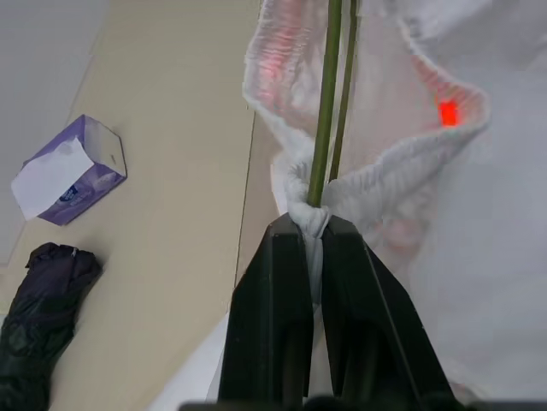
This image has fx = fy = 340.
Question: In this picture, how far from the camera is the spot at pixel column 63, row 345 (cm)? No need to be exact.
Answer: Looks like 36 cm.

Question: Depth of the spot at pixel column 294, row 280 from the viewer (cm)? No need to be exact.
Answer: Depth: 7 cm.

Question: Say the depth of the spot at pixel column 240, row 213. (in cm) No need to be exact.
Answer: 33 cm.

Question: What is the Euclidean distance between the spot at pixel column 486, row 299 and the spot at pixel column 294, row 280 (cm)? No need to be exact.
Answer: Roughly 19 cm.

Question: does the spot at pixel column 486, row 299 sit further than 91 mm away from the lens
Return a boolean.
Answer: True

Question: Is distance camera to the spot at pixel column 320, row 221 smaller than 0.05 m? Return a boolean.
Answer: False

